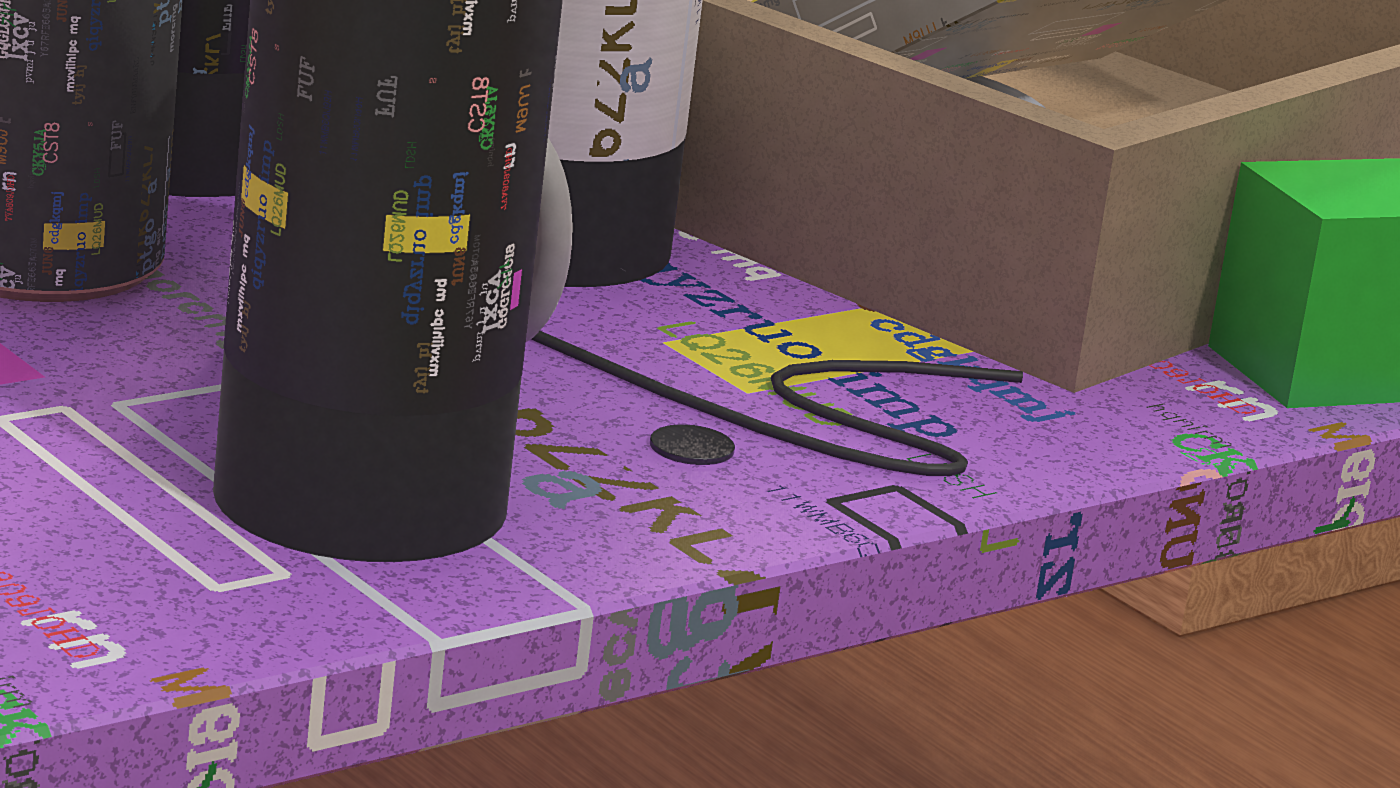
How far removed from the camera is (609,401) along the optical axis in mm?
1094

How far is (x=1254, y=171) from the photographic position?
1.161 metres

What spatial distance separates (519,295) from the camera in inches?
38.46

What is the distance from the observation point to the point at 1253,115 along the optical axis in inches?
45.92

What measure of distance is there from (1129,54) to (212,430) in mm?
520

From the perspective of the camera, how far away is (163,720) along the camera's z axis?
898 mm

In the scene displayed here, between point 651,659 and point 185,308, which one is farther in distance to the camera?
point 185,308

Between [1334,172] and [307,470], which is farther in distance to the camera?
[1334,172]

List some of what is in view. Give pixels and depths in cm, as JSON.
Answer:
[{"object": "coin", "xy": [692, 444], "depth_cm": 106.7}]

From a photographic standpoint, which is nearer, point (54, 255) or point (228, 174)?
point (54, 255)

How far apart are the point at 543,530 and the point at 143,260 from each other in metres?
0.182

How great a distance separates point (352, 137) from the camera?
36.89 inches

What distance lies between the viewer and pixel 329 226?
94.7 centimetres

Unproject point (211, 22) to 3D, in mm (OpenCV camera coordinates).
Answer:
(-148, -112, 1186)

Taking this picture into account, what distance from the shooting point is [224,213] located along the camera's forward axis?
3.925 ft

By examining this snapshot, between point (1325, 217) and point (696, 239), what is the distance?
0.672 ft

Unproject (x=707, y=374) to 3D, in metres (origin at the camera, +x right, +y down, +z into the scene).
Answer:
(0.002, -0.006, 1.121)

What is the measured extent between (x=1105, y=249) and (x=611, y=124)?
0.150 m
